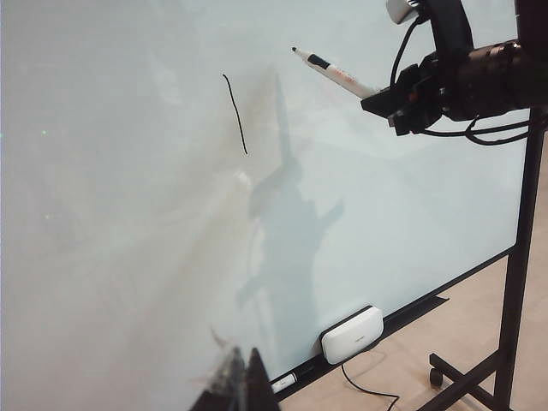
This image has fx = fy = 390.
Depth-wise, of pixel (517, 294) and the pen at (334, 75), the nearer is the pen at (334, 75).
The extra depth of pixel (471, 323) over pixel (20, 251) is 1.219 m.
A string stretched from pixel (20, 251) to the pen at (334, 75) would measure 0.397 m.
Of pixel (211, 70) and pixel (294, 128), the camera is closer to pixel (211, 70).
Checking pixel (360, 202) against pixel (244, 80), the farther from the camera turns out to be pixel (360, 202).
Measured in 3D, the distance from pixel (517, 294) to pixel (471, 323) is 0.722 m.
